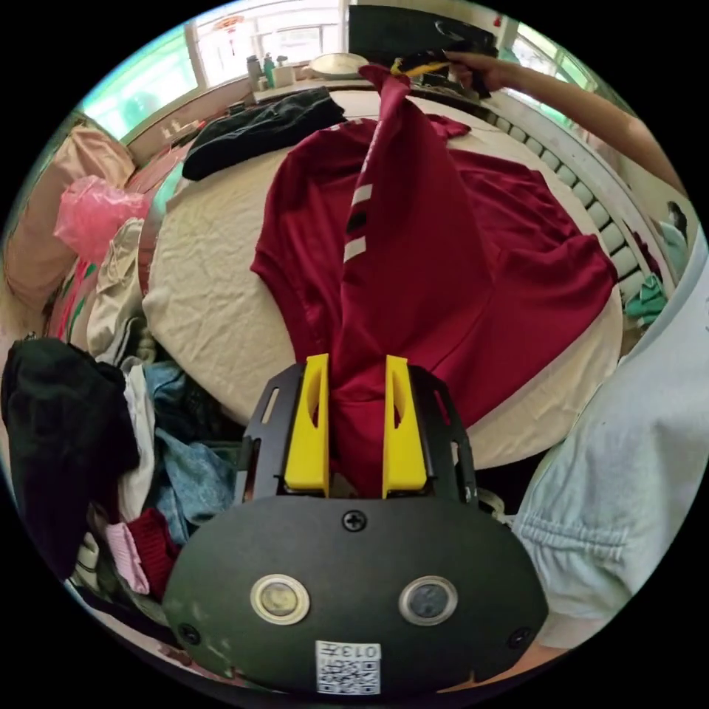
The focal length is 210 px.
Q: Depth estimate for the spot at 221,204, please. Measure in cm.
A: 23.4 cm
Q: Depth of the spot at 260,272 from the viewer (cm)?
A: 18.6 cm
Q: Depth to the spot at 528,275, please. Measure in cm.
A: 21.3 cm
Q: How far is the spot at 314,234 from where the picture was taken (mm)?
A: 212 mm
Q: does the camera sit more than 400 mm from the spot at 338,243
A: no
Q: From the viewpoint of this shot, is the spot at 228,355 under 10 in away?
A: yes
